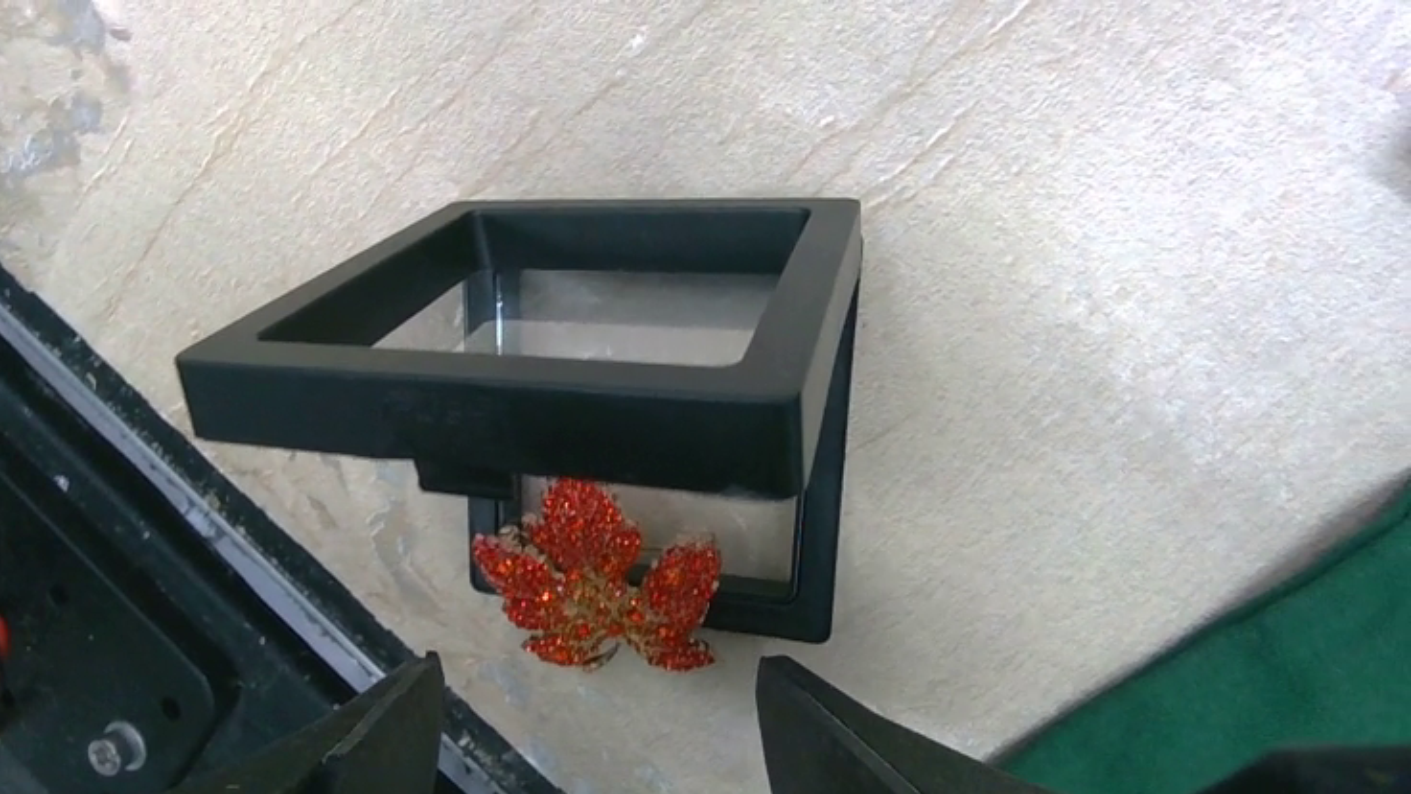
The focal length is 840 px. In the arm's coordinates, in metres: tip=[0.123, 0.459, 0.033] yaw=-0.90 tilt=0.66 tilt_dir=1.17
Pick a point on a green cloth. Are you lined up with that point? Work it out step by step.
Green cloth: at (1283, 679)
Spot straight below the gripper: (619, 654)
Offset right in the image ≈ 0.106 m
Offset up in the image ≈ 0.005 m, after correcting for the viewing angle (in raw pixels, the point is below the landing spot)
Image right, in the arm's axes = (cos(yaw), sin(yaw)) = (cos(-0.90), sin(-0.90)) = (0.622, -0.783)
Image up, in the arm's axes = (-sin(yaw), cos(yaw)) = (0.783, 0.622)
Move = offset right × image right + offset up × image up = 0.106 × (0.622, -0.783) + 0.005 × (0.783, 0.622) = (0.070, -0.080) m
New position = tip + move = (0.123, 0.459) + (0.070, -0.080) = (0.193, 0.379) m
Length of the move = √(0.070² + (-0.080)²) = 0.106 m
Lined up (within 0.02 m)? 0.106 ≥ 0.02, so no
